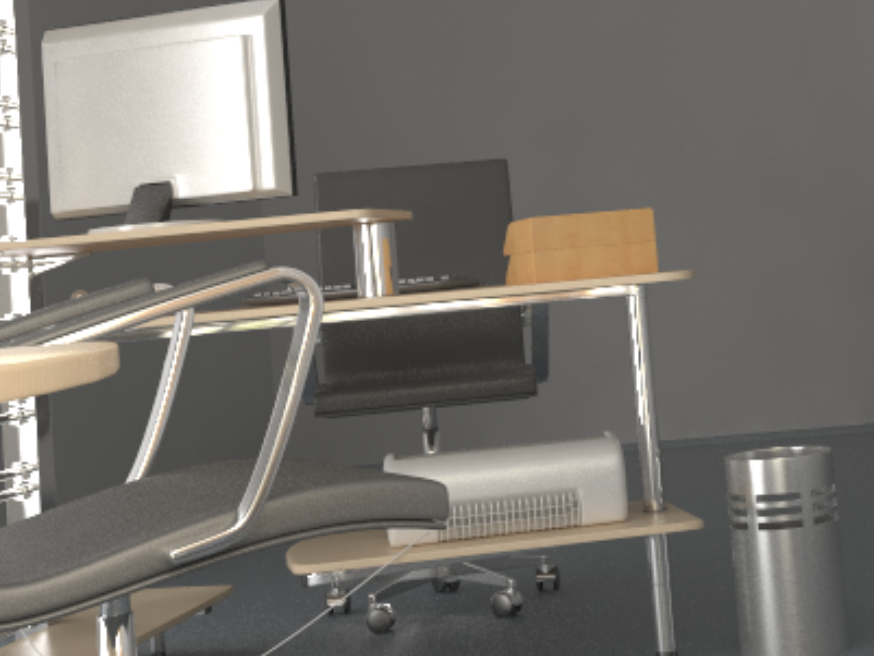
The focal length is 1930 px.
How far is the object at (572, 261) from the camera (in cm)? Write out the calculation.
Opposite edges: (507, 269), (657, 257)
True span ≈ 27.9 cm
Span in pixels = sqrt((657 - 507)^2 + (269 - 257)^2) = 150 px
Depth = focal length * true span / span in pixels = 1930 * 27.9 / 150 = 359.0 cm
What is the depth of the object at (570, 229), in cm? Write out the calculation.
Opposite edges: (506, 237), (654, 226)
True span ≈ 27.8 cm
Span in pixels = sqrt((654 - 506)^2 + (237 - 226)^2) = 148 px
Depth = focal length * true span / span in pixels = 1930 * 27.8 / 148 = 362.5 cm
